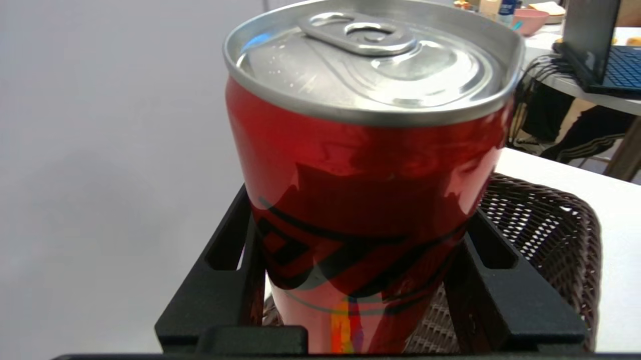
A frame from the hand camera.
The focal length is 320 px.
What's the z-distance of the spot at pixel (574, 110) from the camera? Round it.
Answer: 110 centimetres
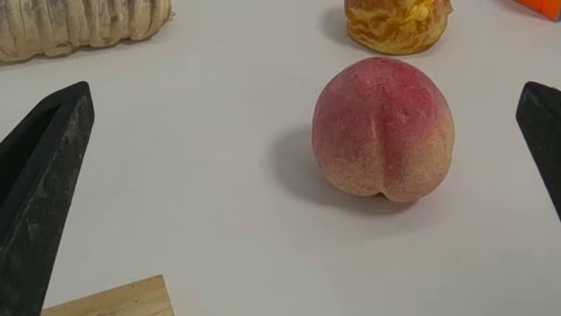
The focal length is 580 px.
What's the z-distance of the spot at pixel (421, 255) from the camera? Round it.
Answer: 29 centimetres
